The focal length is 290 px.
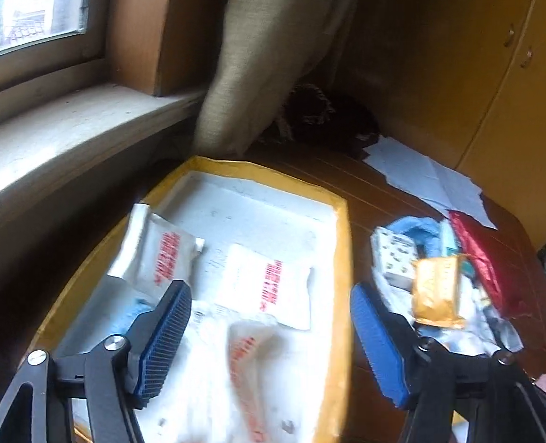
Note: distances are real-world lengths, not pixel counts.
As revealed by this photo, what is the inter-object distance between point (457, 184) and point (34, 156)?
2.548 ft

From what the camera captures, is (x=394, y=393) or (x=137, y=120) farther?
(x=137, y=120)

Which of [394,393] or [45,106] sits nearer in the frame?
[394,393]

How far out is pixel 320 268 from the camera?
11.57 inches

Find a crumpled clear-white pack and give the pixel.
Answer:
[243,378]

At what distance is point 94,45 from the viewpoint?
0.255 m

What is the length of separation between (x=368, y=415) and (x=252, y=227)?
0.221 metres

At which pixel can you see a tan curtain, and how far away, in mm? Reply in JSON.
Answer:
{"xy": [276, 25], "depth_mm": 260}

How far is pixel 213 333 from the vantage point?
175 mm

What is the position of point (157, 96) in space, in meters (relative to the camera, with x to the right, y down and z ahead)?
(-0.131, -0.141, 0.289)

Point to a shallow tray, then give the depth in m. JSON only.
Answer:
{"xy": [342, 242], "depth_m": 0.276}

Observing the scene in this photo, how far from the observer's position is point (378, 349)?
0.085 m

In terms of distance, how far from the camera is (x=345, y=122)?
616 millimetres

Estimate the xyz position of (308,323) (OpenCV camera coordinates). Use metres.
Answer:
(0.031, 0.089, 0.241)

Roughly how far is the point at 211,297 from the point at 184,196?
132 millimetres

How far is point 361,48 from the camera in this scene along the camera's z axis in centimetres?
59.5

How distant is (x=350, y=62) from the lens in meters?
0.627

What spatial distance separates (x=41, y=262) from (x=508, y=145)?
3.058 feet

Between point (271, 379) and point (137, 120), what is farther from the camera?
point (137, 120)

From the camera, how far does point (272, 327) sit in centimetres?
19.9
